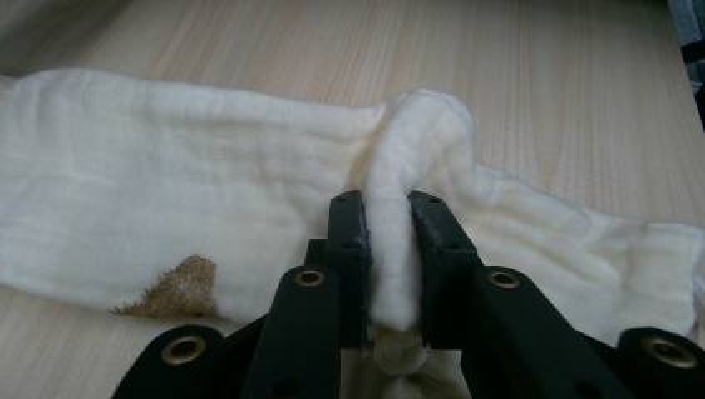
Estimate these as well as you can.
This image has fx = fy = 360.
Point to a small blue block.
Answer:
Small blue block not found
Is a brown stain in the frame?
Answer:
Yes
